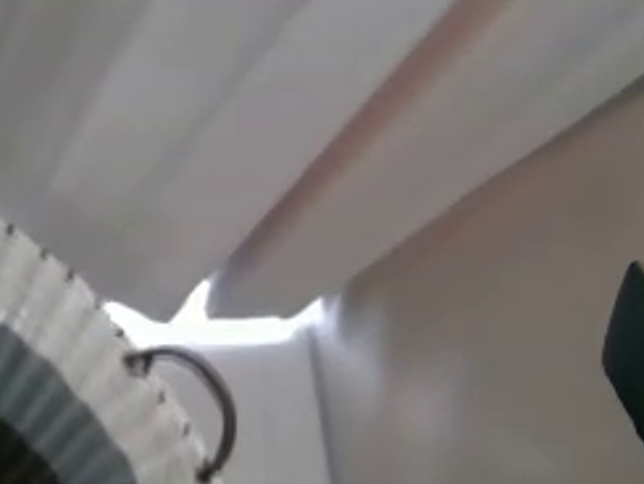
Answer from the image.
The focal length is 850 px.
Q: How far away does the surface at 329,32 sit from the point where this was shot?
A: Maybe 0.960 metres.
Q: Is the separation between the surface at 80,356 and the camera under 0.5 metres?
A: no
